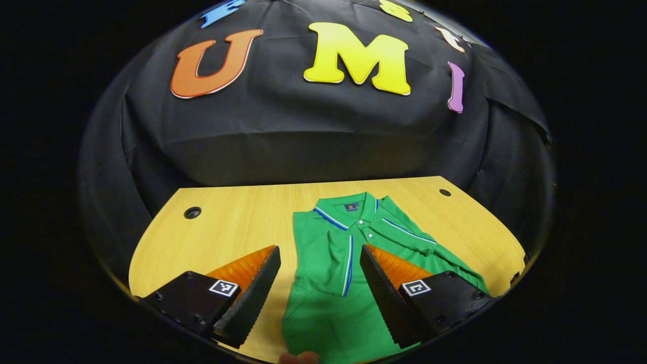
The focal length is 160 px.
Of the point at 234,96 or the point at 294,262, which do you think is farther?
the point at 234,96

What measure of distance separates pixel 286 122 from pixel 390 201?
36.0cm

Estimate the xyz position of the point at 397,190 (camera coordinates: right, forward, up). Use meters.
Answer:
(0.238, 0.473, -0.018)

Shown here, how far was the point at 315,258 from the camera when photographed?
235 mm

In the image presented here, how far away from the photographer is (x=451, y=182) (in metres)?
0.641

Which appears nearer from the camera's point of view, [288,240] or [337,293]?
[337,293]

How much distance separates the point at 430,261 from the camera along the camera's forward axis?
0.221m

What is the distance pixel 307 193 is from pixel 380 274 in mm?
364

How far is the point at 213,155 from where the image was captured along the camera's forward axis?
1.259 feet

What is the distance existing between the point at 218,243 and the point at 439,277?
0.334m

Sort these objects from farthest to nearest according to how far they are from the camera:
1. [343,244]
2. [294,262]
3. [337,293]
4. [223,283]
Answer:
[343,244] → [294,262] → [337,293] → [223,283]

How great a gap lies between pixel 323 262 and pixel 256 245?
0.418 ft

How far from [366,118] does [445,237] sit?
1.347 ft

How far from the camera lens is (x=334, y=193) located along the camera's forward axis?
1.470 feet

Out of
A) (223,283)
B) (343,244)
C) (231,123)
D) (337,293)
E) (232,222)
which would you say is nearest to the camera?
(223,283)

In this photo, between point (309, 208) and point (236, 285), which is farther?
point (309, 208)

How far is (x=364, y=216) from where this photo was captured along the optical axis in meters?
0.356

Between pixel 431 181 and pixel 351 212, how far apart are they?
1.358ft

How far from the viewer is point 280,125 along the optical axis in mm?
386

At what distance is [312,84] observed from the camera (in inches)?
13.55

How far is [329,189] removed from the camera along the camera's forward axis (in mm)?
464

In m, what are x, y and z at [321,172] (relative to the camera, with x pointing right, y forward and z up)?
(-0.004, 0.485, 0.043)

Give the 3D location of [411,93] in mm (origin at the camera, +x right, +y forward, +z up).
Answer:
(288, 383, 336)
